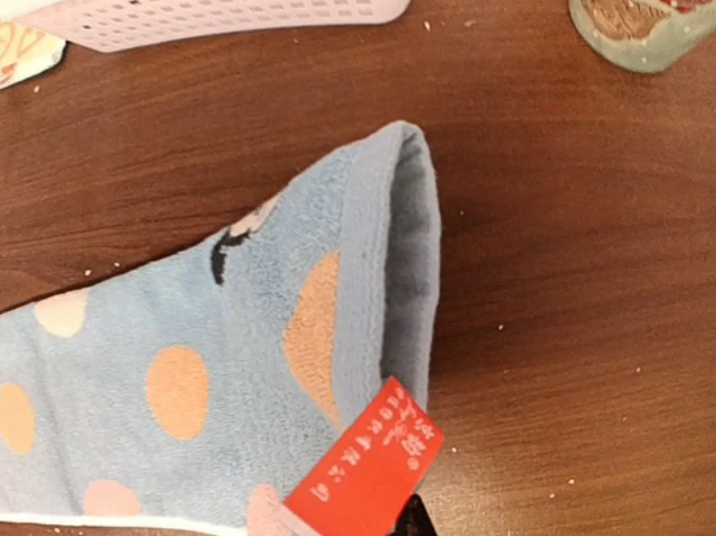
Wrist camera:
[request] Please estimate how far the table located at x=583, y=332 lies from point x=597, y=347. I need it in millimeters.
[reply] 10
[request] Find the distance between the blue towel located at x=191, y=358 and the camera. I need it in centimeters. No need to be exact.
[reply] 19
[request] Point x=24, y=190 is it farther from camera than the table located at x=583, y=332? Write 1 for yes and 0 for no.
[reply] 1
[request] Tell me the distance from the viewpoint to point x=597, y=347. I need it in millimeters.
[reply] 185
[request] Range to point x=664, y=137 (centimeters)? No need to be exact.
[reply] 19
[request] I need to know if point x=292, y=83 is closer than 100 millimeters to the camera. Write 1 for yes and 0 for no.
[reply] 0
